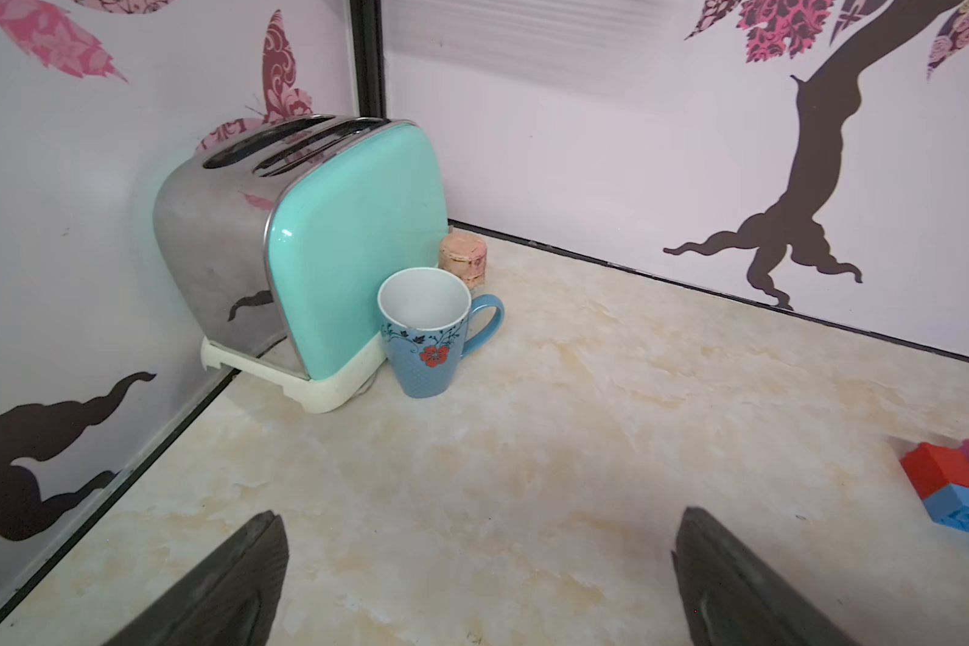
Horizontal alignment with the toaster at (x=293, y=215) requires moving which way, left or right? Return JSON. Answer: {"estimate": "left"}
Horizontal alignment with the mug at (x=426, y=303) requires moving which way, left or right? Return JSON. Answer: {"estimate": "left"}
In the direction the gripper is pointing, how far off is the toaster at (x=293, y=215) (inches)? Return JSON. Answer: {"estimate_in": 9.3}
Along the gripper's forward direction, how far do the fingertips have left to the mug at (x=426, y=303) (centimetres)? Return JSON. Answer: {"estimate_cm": 29.5}
